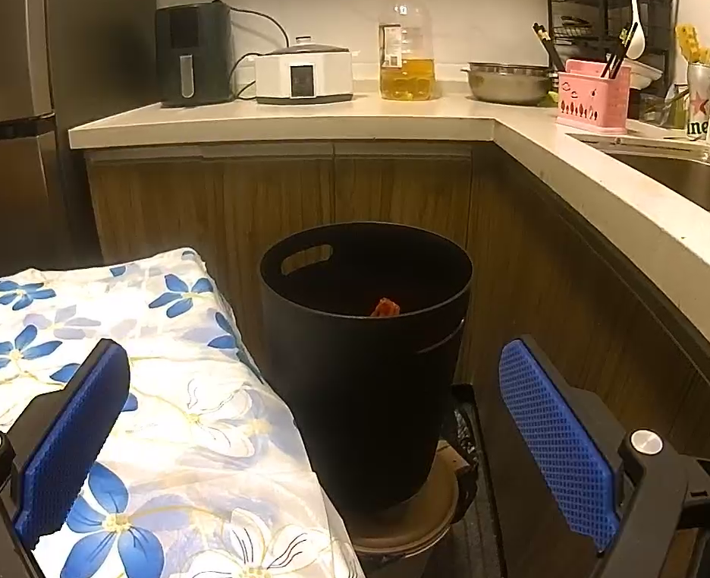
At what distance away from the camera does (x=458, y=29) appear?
1.294 metres

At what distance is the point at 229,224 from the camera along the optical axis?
103.4 centimetres

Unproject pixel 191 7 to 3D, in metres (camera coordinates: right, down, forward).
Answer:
(-0.453, -0.780, 1.084)

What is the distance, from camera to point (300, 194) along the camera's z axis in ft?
3.267

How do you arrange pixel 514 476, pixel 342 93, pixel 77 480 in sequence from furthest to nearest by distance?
pixel 342 93 > pixel 514 476 > pixel 77 480

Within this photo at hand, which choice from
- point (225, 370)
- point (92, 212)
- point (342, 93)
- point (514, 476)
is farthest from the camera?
point (342, 93)

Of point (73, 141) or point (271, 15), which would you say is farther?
point (271, 15)

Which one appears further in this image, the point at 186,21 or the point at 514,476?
the point at 186,21

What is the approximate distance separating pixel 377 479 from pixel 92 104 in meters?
1.099

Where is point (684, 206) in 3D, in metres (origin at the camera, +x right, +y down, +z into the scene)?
(0.336, -0.068, 0.384)

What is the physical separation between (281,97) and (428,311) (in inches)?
35.46

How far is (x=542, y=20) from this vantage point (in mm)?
1262

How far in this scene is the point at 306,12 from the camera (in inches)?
50.27

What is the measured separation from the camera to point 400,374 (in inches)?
16.96

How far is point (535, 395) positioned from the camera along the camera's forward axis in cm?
10.2

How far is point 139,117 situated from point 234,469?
982 millimetres

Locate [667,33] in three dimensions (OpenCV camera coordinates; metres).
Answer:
(0.852, -0.621, 0.895)

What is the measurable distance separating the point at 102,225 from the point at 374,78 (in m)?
0.921

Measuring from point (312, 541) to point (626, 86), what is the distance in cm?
91.5

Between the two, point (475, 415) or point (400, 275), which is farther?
point (475, 415)

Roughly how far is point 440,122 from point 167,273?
1.975ft

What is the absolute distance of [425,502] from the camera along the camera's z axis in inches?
25.02

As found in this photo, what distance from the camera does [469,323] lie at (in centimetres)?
112.0
